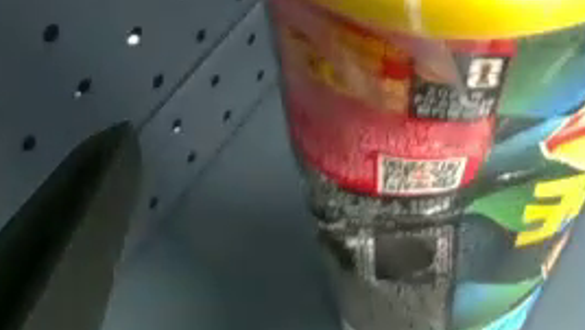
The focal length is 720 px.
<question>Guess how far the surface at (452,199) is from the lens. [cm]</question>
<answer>About 12.8 cm from the camera.</answer>
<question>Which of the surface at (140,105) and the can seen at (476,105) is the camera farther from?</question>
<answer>I think the surface at (140,105).</answer>
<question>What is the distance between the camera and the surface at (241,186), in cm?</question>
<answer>Approximately 30.8 cm.</answer>
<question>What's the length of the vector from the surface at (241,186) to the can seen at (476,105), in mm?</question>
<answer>My estimate is 211 mm.</answer>
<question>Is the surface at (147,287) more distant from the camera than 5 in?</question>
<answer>Yep</answer>
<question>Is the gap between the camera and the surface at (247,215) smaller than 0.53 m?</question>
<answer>Yep</answer>
